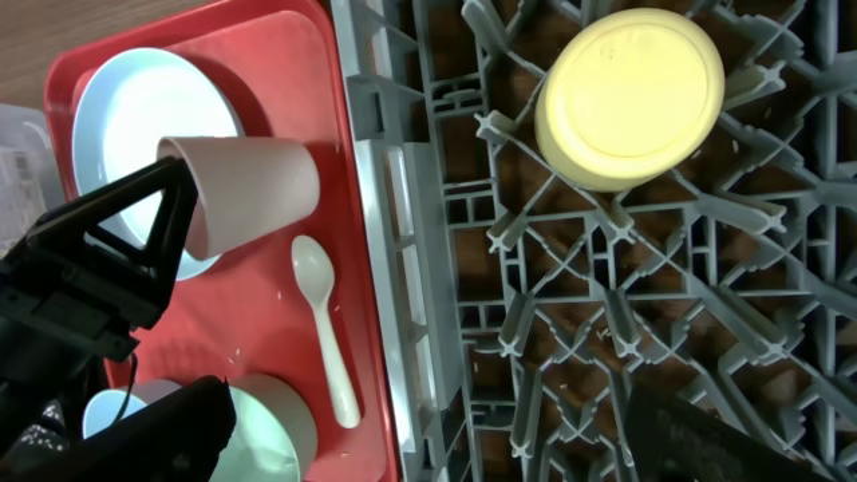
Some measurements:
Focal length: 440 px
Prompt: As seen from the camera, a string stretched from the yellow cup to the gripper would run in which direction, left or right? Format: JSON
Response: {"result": "left"}

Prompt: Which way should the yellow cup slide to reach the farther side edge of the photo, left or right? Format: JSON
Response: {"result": "left"}

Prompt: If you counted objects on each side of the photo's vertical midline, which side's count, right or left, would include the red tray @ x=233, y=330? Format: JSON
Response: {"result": "left"}

